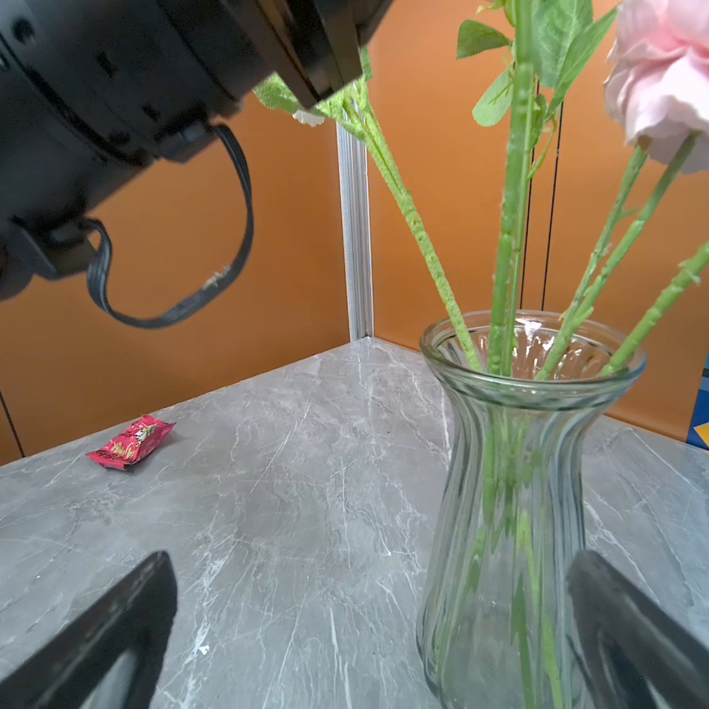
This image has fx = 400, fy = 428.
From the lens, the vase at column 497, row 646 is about 20.5 centimetres away.
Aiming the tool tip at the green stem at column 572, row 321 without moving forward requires 9.4 centimetres to the right and 1.4 centimetres up.
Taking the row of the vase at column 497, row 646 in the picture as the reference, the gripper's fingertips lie above it.
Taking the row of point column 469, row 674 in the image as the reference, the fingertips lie above it.
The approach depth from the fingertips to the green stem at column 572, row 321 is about 10.4 centimetres.
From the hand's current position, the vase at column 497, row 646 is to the right.
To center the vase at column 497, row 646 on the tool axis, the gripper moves 6.7 centimetres to the right and 13.6 centimetres down.
